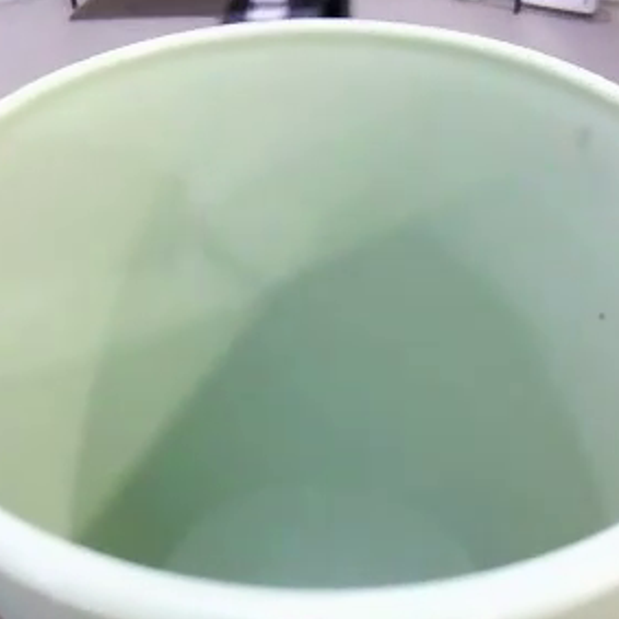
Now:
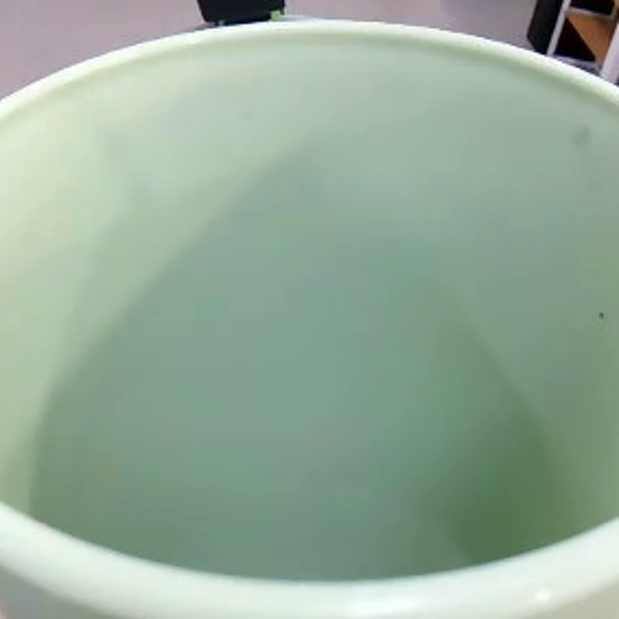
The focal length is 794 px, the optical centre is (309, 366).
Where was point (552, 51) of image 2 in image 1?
out of view
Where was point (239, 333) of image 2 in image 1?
out of view
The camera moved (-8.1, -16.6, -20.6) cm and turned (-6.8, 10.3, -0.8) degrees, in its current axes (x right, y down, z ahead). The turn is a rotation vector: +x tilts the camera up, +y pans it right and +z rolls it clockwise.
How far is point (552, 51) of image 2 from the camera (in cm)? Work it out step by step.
Same point in image 1: out of view, so can't triangulate
Depth ~ 288.6 cm
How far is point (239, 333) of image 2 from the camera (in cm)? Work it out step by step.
Same point in image 1: out of view, so can't triangulate
Depth ~ 13.0 cm
